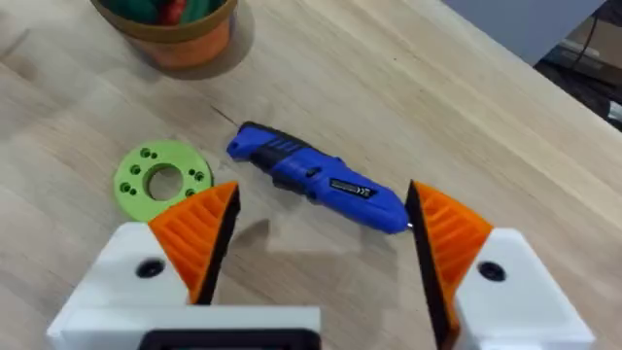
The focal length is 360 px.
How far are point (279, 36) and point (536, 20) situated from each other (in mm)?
1012

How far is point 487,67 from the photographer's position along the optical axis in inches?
19.20

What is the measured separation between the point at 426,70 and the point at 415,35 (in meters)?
0.05

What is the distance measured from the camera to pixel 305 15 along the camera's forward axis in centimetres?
44.7

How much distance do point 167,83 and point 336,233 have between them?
25.0cm

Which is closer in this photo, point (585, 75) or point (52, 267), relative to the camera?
point (52, 267)

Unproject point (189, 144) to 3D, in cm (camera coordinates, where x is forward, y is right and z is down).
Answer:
(38.2, -13.5, -2.8)

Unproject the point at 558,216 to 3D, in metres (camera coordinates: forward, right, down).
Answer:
(0.455, 0.312, 0.059)

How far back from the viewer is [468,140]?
454 mm

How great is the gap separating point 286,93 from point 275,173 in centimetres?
10.8

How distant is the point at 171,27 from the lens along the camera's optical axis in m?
0.31

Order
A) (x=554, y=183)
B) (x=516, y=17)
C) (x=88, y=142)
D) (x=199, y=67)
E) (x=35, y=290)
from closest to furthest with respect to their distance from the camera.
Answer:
(x=35, y=290)
(x=88, y=142)
(x=199, y=67)
(x=554, y=183)
(x=516, y=17)

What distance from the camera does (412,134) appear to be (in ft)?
1.44

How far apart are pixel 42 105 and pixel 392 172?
14.96 inches

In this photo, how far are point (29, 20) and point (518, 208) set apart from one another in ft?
1.97

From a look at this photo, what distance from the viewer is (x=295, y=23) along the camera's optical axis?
442 millimetres

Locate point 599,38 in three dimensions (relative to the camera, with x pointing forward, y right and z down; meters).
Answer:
(1.455, 1.164, -0.540)

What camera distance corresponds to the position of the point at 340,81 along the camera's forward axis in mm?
436

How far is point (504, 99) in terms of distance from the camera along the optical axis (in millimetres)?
481

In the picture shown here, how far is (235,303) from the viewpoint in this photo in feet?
1.16

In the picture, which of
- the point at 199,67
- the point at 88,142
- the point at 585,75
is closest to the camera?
the point at 88,142

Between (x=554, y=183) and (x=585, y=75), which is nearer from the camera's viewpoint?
(x=554, y=183)

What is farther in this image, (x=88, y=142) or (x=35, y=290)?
(x=88, y=142)
